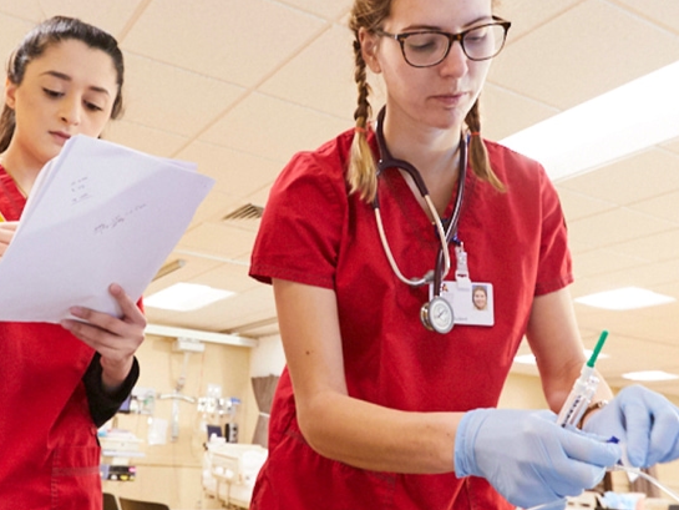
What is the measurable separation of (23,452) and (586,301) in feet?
20.9

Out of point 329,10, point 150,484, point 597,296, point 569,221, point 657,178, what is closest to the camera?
point 329,10

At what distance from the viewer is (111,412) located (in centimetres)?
111

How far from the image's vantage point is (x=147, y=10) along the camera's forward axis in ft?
9.09

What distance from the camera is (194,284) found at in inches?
274

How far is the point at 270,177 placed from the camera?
14.2ft

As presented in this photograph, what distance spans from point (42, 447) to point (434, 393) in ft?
1.82

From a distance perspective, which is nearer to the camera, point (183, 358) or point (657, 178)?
point (657, 178)

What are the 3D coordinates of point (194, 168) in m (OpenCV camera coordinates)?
(-0.18, -0.10, 0.87)

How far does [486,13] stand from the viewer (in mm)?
1072

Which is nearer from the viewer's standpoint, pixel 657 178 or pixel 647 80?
pixel 647 80

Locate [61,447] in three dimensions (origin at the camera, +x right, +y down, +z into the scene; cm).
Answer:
(-40, 28, 101)

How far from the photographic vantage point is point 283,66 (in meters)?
3.13

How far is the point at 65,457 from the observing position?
1.01 metres

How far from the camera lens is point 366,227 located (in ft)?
3.59

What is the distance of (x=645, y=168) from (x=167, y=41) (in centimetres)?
259

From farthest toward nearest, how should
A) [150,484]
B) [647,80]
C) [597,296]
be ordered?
[150,484], [597,296], [647,80]

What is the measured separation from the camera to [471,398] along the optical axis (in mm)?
1057

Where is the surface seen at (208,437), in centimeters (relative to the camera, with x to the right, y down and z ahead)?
(-159, 221, 868)

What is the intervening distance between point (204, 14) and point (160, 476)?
6.96m

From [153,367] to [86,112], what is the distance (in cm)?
784

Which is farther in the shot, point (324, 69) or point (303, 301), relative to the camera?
point (324, 69)

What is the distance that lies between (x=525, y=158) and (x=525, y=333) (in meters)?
0.29
